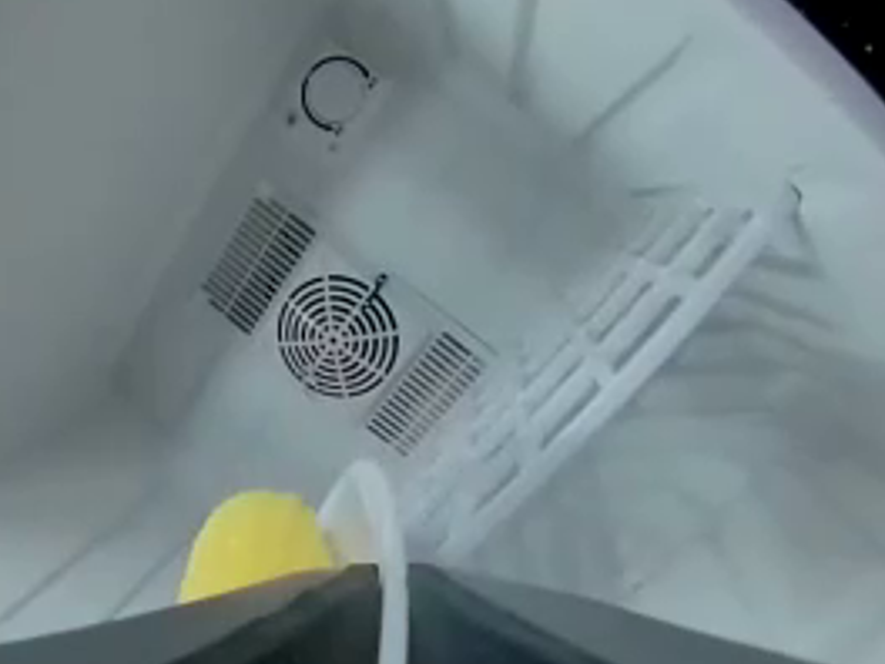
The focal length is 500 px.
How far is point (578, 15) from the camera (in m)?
0.120
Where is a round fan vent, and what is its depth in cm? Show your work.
Pixel: (333, 330)
Edges: (276, 335), (400, 335)
Size in pixels = 400 − 276 = 124 px
True size ≈ 8.4 cm
Distance = focal length × true size / size in pixels = 500 × 8.4 / 124 = 33.9 cm
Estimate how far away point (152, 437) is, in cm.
37.5
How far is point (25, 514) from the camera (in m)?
0.261
